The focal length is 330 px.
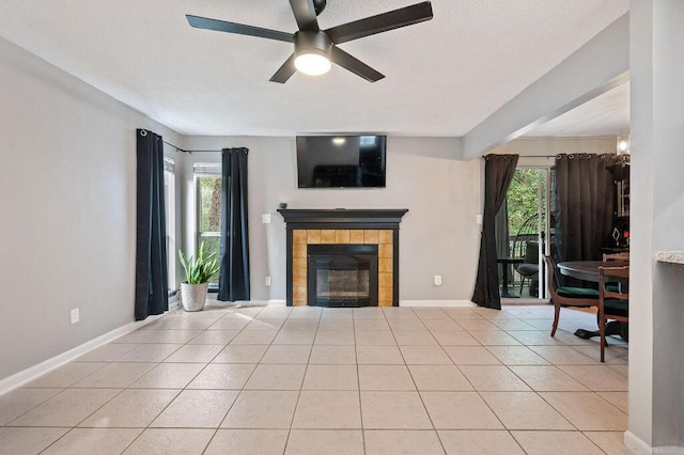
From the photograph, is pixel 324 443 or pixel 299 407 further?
pixel 299 407

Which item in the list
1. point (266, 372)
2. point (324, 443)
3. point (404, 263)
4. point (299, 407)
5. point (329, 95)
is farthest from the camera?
point (404, 263)

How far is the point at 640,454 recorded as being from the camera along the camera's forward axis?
167 centimetres

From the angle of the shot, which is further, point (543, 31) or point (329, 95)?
point (329, 95)

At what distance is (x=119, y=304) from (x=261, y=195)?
7.16ft

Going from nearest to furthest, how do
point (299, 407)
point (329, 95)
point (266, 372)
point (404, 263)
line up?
point (299, 407)
point (266, 372)
point (329, 95)
point (404, 263)

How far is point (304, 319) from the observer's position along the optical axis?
4102 millimetres

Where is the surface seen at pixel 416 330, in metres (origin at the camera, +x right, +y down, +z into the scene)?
(0.82, 1.14, 3.68)

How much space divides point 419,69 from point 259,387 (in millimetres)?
2740

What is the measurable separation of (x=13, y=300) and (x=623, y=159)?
5920 millimetres

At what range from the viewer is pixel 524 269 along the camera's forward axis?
16.3ft

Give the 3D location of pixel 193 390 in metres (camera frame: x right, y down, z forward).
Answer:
(-1.05, 1.15, 2.35)

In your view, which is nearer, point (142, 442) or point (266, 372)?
point (142, 442)

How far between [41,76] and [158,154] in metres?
1.43

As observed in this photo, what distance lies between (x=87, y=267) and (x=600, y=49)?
4377 millimetres

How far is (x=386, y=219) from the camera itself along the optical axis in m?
4.74

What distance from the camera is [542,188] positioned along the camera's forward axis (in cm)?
495

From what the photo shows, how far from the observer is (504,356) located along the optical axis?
9.75ft

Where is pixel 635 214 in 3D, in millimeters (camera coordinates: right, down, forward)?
(1500, -68, 1703)

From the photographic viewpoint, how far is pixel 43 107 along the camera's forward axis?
102 inches

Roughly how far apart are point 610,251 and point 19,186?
642 centimetres

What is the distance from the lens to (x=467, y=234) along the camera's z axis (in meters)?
4.83

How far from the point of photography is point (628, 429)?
1776 millimetres
